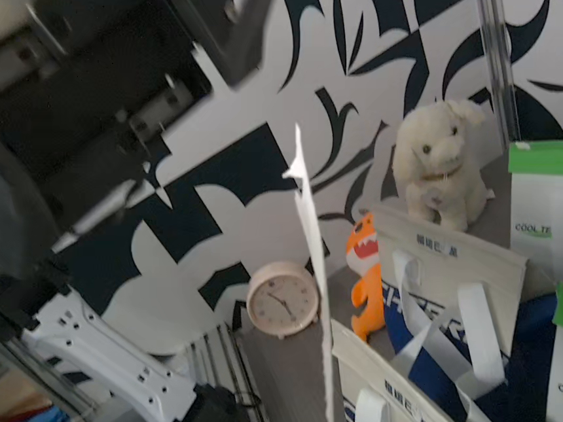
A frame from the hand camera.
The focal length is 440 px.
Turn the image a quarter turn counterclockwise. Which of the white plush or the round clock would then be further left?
The white plush.
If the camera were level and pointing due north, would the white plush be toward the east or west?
East.
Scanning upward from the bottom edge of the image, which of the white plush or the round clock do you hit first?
The round clock.
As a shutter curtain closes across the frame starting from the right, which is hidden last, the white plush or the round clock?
The round clock.
